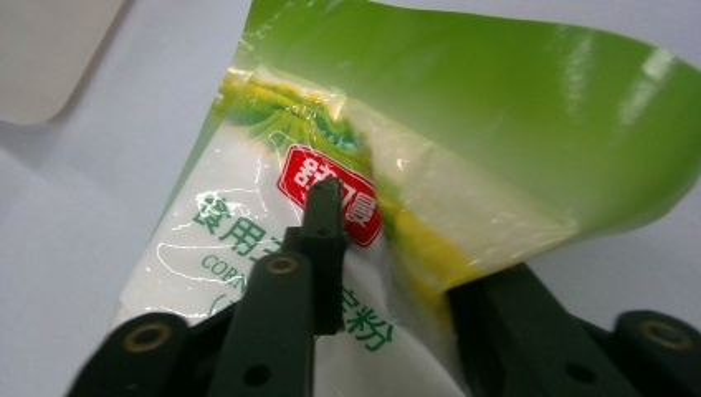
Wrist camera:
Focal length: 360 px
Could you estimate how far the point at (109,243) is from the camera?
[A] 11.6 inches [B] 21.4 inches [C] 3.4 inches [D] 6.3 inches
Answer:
[D]
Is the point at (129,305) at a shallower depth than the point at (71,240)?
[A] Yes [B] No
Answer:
[A]
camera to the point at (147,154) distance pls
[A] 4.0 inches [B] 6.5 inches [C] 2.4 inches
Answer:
[B]
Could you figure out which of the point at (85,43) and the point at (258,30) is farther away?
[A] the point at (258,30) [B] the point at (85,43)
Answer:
[B]
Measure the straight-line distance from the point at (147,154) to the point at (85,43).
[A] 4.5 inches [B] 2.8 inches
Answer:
[B]
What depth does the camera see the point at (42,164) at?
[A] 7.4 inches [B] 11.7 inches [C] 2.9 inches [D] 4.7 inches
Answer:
[A]
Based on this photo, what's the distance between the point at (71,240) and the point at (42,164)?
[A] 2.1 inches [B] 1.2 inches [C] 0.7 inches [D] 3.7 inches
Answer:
[A]
